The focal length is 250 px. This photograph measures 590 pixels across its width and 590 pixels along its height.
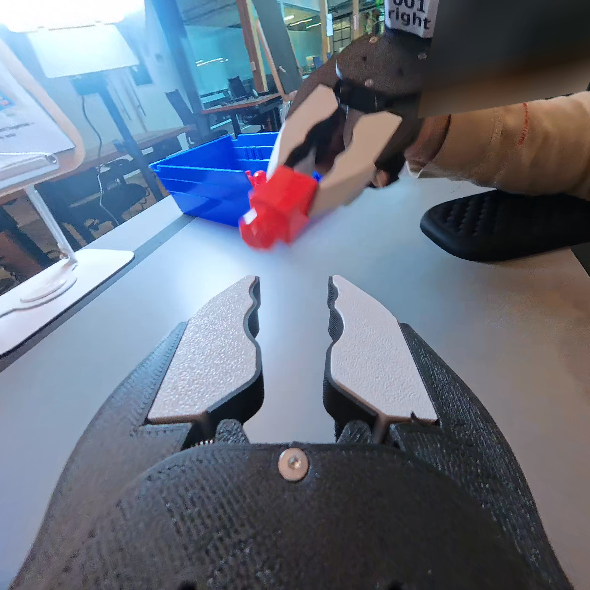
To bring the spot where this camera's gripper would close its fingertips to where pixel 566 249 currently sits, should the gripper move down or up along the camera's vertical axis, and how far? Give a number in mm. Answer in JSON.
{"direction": "up", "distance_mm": 39}

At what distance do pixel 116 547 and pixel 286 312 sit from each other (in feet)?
0.753

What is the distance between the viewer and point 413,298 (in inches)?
9.86

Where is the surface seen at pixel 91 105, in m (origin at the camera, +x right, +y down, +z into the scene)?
(-3.157, -2.928, 3.832)

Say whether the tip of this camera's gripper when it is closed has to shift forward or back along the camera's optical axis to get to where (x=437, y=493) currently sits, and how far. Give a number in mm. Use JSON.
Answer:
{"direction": "back", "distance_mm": 98}

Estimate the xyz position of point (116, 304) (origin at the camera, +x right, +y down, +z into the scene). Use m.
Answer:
(-0.239, 0.013, 0.331)

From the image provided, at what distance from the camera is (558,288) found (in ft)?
0.751

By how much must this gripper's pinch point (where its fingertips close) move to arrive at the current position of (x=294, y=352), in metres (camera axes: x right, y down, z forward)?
(0.000, 0.061, 0.083)

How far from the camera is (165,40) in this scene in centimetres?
459.0

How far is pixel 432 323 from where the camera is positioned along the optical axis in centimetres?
22.5

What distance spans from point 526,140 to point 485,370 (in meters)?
0.241

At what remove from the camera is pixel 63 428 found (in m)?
0.209

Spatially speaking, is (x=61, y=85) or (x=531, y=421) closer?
(x=531, y=421)

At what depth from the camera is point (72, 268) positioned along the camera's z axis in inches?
16.49

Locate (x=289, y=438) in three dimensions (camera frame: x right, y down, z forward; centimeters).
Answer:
(-0.4, 10.1, 17.5)

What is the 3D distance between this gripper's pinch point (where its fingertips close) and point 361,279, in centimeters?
16.2

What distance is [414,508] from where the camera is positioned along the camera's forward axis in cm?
4.4

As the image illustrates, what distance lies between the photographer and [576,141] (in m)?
0.252

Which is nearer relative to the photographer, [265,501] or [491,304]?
[265,501]

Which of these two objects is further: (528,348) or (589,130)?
(589,130)

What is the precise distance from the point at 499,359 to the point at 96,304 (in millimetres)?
458

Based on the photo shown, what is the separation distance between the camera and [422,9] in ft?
0.526

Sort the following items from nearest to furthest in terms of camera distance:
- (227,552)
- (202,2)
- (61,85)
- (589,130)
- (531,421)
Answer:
1. (227,552)
2. (531,421)
3. (589,130)
4. (61,85)
5. (202,2)

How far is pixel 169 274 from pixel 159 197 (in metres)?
0.517

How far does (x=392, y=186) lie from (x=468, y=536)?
20.05 inches

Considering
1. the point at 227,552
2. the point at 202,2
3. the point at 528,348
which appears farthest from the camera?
the point at 202,2

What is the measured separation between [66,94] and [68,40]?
466.3cm
